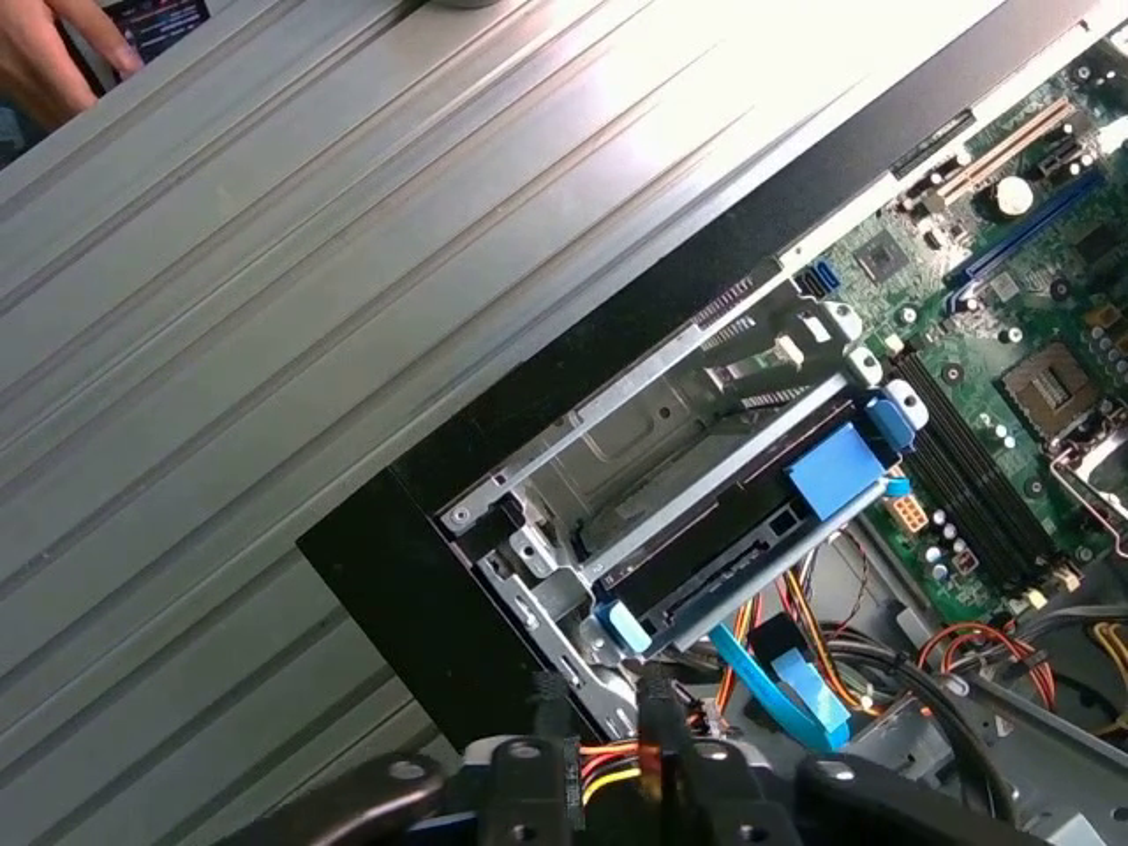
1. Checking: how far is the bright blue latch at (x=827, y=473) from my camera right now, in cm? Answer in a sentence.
The bright blue latch at (x=827, y=473) is at a depth of 22.0 centimetres.
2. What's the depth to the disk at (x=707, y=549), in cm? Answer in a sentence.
From the viewpoint of this photo, the disk at (x=707, y=549) is 22.3 centimetres away.
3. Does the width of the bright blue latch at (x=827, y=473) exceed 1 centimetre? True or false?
true
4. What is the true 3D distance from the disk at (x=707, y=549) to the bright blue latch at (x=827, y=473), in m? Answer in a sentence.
The disk at (x=707, y=549) and the bright blue latch at (x=827, y=473) sit about 0.045 metres from each other.
